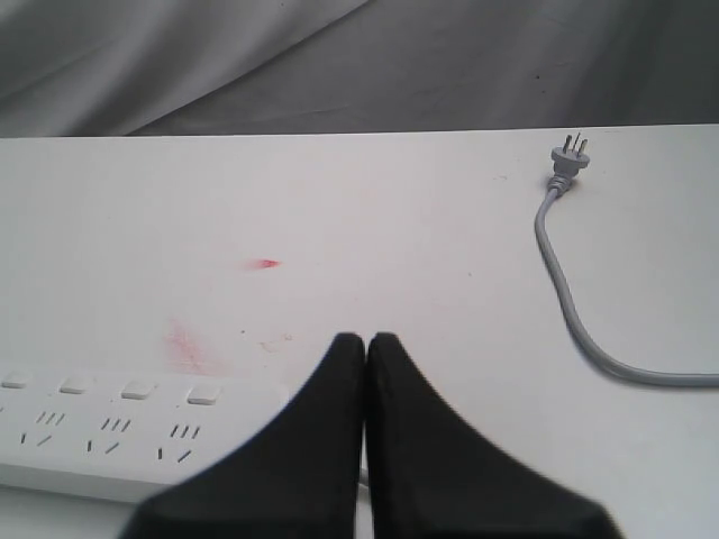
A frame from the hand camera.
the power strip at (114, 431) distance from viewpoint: 31 cm
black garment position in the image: No black garment in this image
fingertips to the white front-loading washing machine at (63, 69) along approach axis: No white front-loading washing machine in view
